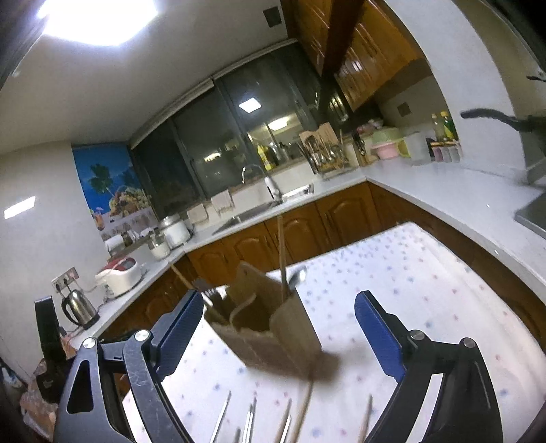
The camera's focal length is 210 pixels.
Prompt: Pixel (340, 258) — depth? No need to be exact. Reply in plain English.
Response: About 55 cm.

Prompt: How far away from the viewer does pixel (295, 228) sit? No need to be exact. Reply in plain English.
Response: Looks like 134 cm.

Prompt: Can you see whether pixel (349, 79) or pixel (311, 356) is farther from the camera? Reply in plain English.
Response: Pixel (349, 79) is farther.

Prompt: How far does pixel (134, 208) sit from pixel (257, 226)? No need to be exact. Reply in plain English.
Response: roughly 154 cm

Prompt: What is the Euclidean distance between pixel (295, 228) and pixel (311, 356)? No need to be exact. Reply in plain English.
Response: Close to 109 cm.

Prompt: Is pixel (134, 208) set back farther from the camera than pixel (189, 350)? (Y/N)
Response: Y

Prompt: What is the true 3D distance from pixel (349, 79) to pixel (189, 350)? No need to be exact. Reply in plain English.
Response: 178 cm

